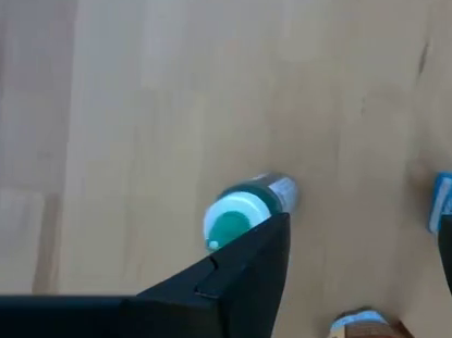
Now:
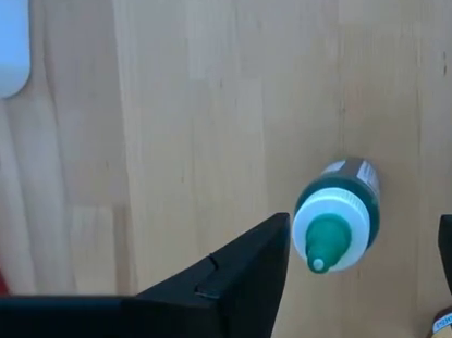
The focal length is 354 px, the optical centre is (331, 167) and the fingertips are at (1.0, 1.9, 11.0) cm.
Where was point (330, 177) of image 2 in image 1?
[245, 184]
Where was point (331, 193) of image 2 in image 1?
[241, 196]
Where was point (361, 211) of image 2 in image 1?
[262, 213]
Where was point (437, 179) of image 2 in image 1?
[346, 198]
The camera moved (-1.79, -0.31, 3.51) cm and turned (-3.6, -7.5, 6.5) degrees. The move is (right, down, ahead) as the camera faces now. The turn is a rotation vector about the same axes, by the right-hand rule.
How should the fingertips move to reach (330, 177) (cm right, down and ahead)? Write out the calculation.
In image 1: (245, 184)
Lens distortion: small
With the camera's turn undone = (245, 184) rotated by (3.6, 7.5, -6.5) degrees = (294, 168)
Disparity in x = 294 - 330 = -36 px
Pixels from centre = 294 - 331 = -37 px
Depth = (focal length * move right - pixels from centre * move ahead) / disparity = (354 * (-1.79) - (-37) * 3.51) / (-36) = (-633.66 - (-129.87)) / (-36) = -503.79 / (-36) = 14.0 cm
Right of the camera = (x - centre x) * depth / focal length = (330 - 331) * 14.0 / 354 = 0.0 cm
Down from the camera = (y - centre y) * depth / focal length = (177 - 167) * 14.0 / 354 = 0.4 cm
Offset = (right, down, depth) - fingertips = (0.0, 0.4, 14.0) - (1.0, 1.9, 11.0) = (-1.0, -1.5, 3.0) cm
Between the fingers? no
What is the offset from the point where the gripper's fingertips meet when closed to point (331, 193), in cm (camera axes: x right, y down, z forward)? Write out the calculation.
In image 1: (241, 196)
Lens distortion: small
With the camera's turn undone = (241, 196) rotated by (3.6, 7.5, -6.5) degrees = (292, 180)
Disparity in x = 292 - 331 = -39 px
Pixels from centre = 292 - 331 = -39 px
Depth = (focal length * move right - pixels from centre * move ahead) / disparity = (354 * (-1.79) - (-39) * 3.51) / (-39) = (-633.66 - (-136.89)) / (-39) = -496.77 / (-39) = 12.7 cm
Right of the camera = (x - centre x) * depth / focal length = (331 - 331) * 12.7 / 354 = 0.0 cm
Down from the camera = (y - centre y) * depth / focal length = (193 - 167) * 12.7 / 354 = 0.9 cm
Offset = (right, down, depth) - fingertips = (0.0, 0.9, 12.7) - (1.0, 1.9, 11.0) = (-1.0, -1.0, 1.7) cm
Between the fingers? no
